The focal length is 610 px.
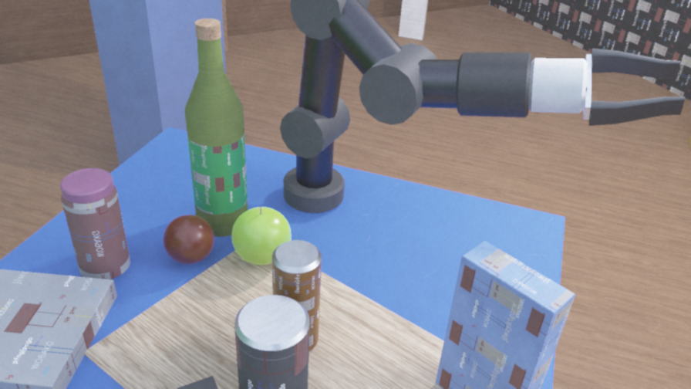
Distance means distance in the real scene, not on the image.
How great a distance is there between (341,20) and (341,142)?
67.80 inches

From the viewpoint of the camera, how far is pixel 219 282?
0.80 metres

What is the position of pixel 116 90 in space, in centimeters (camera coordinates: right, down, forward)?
(-73.9, -33.4, 197.1)

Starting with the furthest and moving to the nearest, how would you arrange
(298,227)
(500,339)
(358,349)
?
1. (298,227)
2. (358,349)
3. (500,339)

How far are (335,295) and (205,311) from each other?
6.50 inches

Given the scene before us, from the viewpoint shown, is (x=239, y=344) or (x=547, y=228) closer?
(x=239, y=344)

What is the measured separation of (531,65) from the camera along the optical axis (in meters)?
0.67

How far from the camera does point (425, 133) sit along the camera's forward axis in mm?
2567

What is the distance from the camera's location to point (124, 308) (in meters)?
0.76

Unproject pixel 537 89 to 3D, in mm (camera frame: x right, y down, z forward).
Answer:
(206, -113, 658)

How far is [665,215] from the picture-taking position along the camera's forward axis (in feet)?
7.10

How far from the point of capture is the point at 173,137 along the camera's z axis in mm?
1105

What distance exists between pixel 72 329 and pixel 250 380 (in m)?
0.23

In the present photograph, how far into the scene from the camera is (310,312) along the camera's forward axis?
0.67 metres

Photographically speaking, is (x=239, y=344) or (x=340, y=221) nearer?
(x=239, y=344)

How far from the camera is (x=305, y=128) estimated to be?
86.2cm

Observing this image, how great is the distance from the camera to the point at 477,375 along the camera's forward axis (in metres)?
0.63

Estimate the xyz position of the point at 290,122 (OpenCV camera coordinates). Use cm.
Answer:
(-7.8, -10.3, 87.0)

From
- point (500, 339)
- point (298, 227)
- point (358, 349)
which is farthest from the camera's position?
point (298, 227)

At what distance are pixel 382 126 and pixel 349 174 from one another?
1.59 metres

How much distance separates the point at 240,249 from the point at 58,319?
227 mm

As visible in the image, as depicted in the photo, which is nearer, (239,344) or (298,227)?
(239,344)

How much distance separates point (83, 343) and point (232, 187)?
0.27 meters
